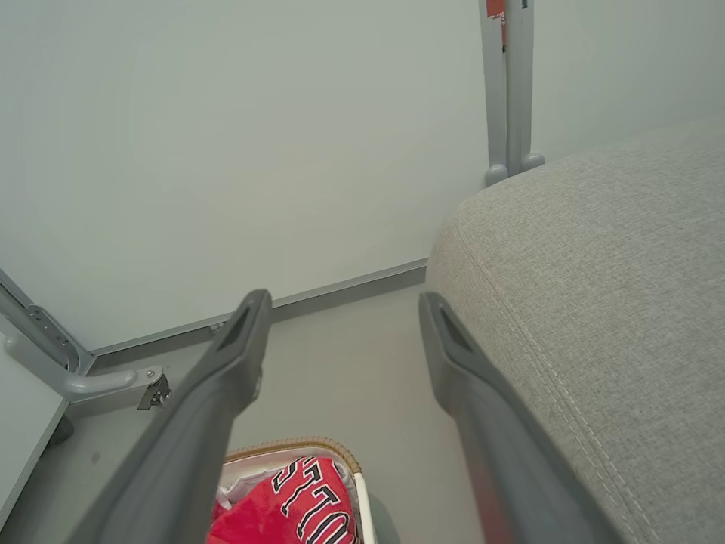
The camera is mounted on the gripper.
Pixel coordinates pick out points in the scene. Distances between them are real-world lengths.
From pixel x=626, y=162 to pixel x=239, y=137 it is 52.0 cm.
From the look of it, pixel x=329, y=294 is 88.4 cm from the camera.
Out of pixel x=325, y=468 and pixel x=386, y=132, closest to the camera is pixel x=325, y=468.
The estimated distance from pixel x=329, y=294 to pixel x=538, y=109 is 55.4 cm.
Pixel x=291, y=288 has a depth from the camera of 78.1 cm.
Checking pixel x=626, y=162 against pixel x=538, y=109, the farther from the camera turns out to be pixel x=538, y=109.
A straight line from pixel x=386, y=132 to pixel x=325, y=468 would be 50.8 cm long.
